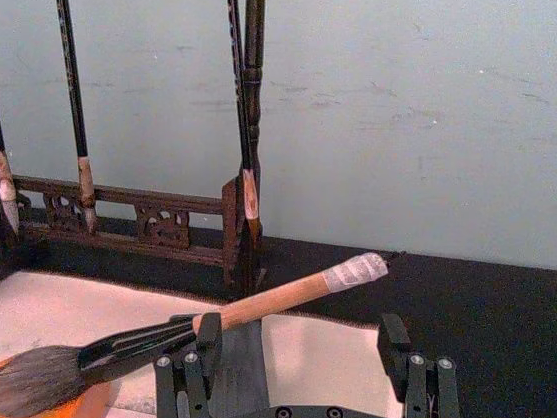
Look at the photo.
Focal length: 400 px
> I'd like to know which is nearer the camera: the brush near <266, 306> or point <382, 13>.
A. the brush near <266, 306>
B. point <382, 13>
A.
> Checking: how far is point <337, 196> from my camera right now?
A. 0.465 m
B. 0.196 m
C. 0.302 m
A.
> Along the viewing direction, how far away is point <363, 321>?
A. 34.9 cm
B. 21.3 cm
A.
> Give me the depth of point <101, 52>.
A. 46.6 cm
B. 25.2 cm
A.
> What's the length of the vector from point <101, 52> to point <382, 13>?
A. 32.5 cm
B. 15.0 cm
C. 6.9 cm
A.
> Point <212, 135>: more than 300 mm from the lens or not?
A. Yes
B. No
A.
